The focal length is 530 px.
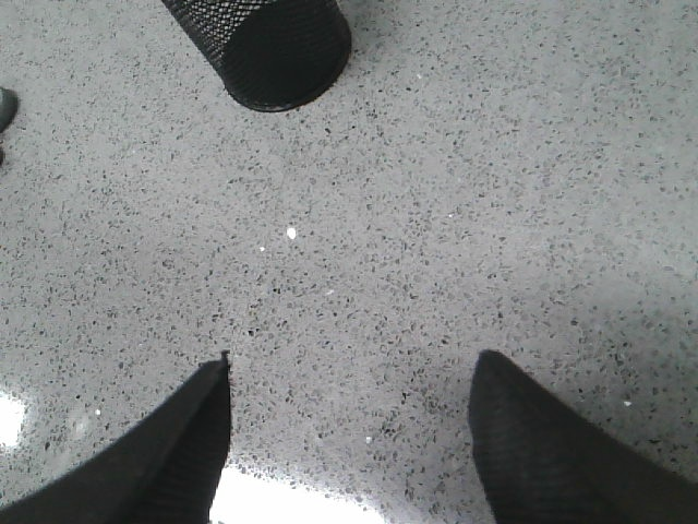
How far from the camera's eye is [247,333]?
26.9cm

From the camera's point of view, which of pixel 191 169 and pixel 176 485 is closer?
pixel 176 485

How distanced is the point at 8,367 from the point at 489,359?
29.4cm

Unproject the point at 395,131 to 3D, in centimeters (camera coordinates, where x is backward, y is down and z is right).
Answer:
(-28.8, -6.4, 2.3)

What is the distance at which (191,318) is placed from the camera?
0.280m

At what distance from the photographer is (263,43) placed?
0.279 m

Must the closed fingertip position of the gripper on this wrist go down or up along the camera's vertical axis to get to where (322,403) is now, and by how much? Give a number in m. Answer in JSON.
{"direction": "down", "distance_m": 0.039}

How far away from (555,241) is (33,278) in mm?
290

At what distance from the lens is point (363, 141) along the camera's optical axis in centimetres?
29.1

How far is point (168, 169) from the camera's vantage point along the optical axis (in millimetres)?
319

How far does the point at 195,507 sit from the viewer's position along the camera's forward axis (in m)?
0.090

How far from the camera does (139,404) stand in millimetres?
271

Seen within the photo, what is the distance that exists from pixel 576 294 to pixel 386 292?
85mm

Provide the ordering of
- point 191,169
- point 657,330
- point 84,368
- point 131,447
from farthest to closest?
point 191,169 → point 84,368 → point 657,330 → point 131,447

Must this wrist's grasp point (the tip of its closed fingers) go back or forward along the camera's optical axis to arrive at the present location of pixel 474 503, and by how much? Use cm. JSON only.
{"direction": "forward", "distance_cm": 10.1}

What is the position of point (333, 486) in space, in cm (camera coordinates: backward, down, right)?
(-23.4, 10.2, -0.9)

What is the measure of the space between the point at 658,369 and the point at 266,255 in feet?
0.611

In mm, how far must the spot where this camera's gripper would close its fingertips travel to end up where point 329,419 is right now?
135

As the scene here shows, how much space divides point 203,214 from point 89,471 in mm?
237

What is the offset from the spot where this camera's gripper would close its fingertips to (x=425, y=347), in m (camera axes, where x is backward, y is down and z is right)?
(-0.127, 0.013, 0.033)

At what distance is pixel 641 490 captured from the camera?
0.213ft

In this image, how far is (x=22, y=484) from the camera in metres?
0.273

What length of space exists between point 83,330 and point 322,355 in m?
0.139

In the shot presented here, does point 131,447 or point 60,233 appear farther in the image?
point 60,233

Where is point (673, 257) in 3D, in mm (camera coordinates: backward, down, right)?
(-231, 3, 137)

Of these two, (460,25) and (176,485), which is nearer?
(176,485)

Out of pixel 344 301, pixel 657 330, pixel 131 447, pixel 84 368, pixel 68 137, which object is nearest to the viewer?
pixel 131 447
